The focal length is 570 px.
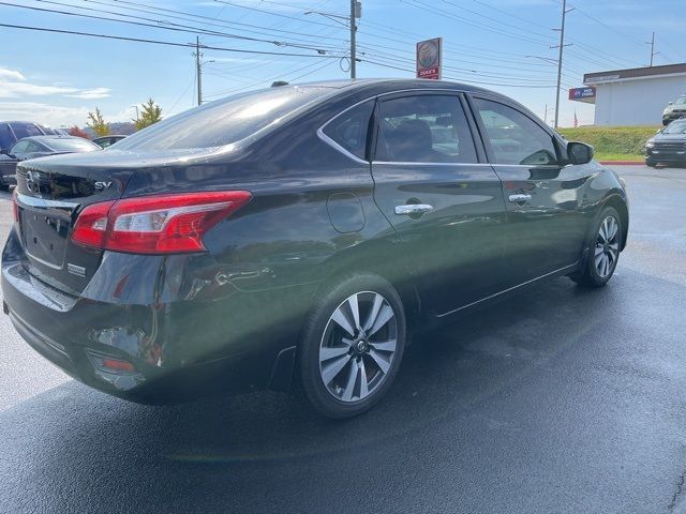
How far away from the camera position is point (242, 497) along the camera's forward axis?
2.39 m

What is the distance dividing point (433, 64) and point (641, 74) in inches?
997

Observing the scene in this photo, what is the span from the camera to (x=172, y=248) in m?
2.24

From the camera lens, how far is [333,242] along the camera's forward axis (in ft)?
8.81

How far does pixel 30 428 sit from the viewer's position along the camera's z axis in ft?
9.56

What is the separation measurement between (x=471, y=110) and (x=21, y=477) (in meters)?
3.22

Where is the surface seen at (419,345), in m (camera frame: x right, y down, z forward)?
(0.54, 0.62, 3.98)

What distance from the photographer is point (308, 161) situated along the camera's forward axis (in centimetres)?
272

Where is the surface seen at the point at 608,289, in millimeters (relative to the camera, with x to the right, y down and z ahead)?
(2413, 297, 5180)

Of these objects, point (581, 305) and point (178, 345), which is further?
point (581, 305)

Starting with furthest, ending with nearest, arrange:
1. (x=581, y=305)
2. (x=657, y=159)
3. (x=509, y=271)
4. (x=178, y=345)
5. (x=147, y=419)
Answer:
(x=657, y=159) > (x=581, y=305) > (x=509, y=271) > (x=147, y=419) > (x=178, y=345)

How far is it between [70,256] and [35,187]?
522mm

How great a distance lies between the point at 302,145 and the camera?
275cm

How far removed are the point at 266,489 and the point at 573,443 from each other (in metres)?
1.47

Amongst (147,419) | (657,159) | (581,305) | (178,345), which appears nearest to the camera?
(178,345)

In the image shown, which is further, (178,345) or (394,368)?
(394,368)

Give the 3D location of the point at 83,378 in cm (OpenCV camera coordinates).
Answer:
(-111, 52, 244)

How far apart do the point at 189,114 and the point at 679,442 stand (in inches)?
129

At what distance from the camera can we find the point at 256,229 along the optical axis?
242 cm

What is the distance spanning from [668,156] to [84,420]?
19.3m

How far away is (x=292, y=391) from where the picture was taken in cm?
281

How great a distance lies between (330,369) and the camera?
2838 millimetres

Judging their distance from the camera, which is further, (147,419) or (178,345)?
(147,419)
